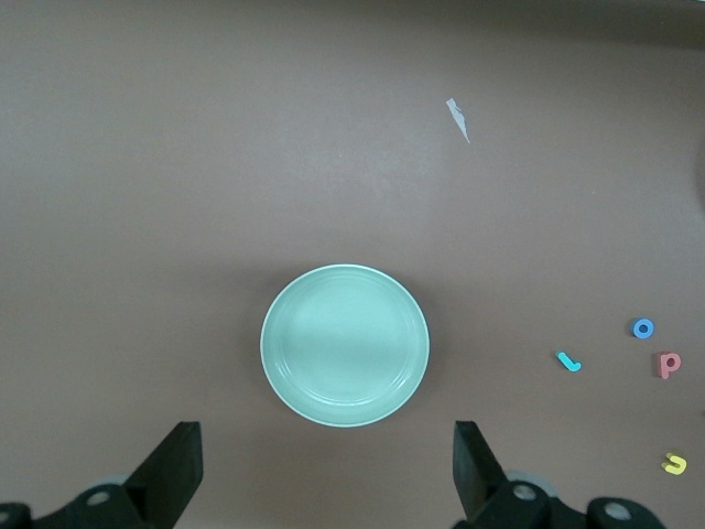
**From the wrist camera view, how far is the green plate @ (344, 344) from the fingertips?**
Roughly 36.0cm

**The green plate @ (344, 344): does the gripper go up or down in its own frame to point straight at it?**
Down

